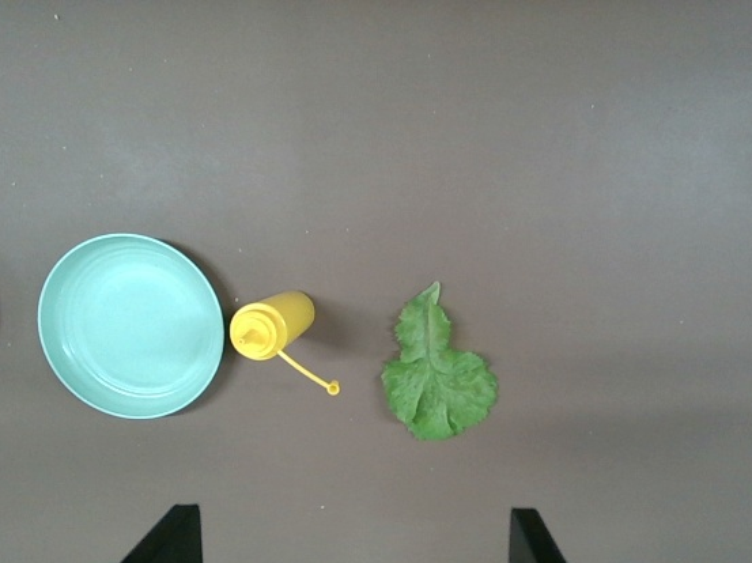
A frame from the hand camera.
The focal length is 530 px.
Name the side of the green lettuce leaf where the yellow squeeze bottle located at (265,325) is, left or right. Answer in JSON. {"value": "left"}
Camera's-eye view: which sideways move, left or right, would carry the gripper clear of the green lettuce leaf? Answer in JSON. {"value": "left"}
